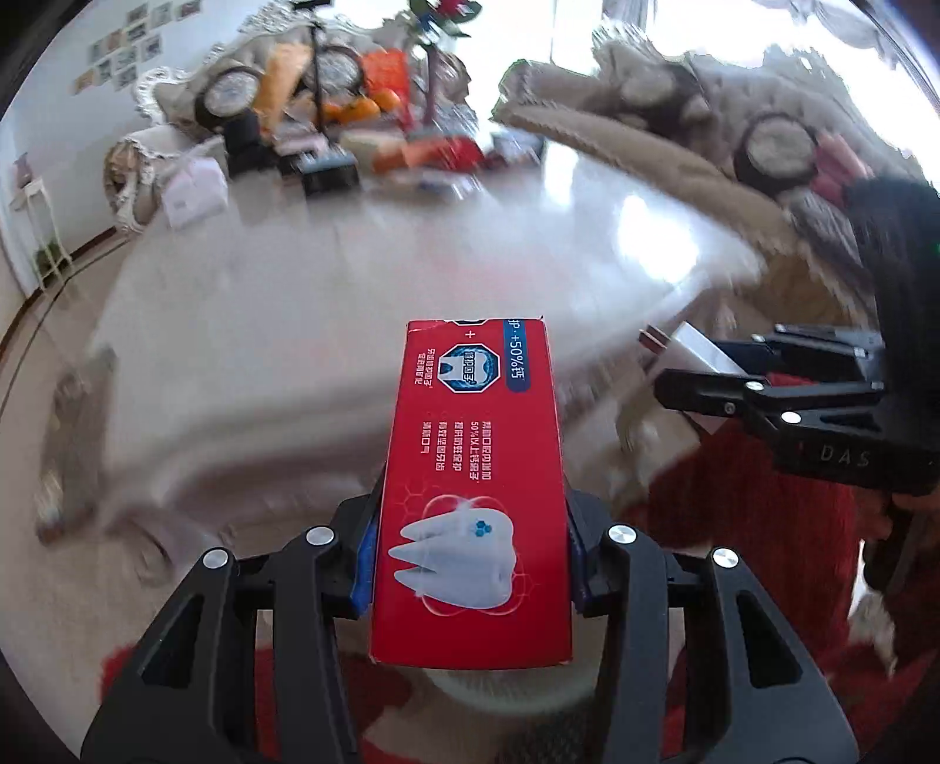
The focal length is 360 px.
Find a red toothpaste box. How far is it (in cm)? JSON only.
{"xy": [471, 560], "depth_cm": 7.6}
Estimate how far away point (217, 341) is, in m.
0.189
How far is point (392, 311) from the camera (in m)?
0.208
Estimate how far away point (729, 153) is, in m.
0.869
